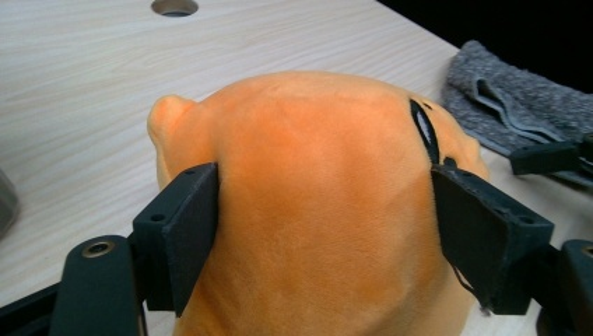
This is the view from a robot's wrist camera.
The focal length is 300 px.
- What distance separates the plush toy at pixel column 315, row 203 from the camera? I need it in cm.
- 8.4 cm
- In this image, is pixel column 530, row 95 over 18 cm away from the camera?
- yes
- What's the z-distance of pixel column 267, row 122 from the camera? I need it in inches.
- 3.6 in
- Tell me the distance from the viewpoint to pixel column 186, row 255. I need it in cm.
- 7.2 cm
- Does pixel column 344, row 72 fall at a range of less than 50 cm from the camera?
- yes
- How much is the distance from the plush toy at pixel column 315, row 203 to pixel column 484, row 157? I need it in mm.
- 226 mm
